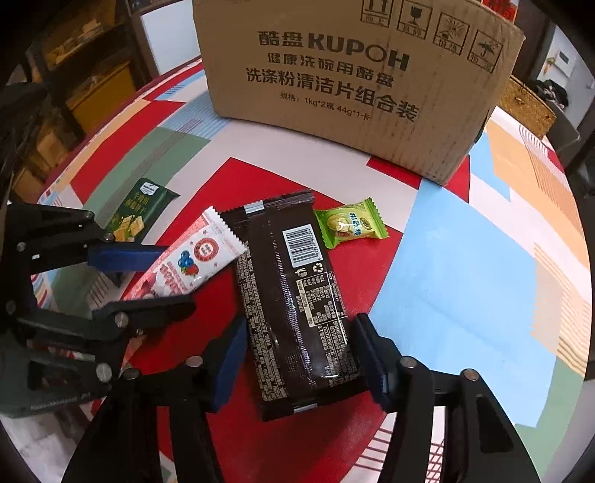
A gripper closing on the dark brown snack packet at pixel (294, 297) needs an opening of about 4.9cm.
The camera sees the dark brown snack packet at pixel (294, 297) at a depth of 11.3cm.
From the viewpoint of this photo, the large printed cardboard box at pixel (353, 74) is 11.2cm away.
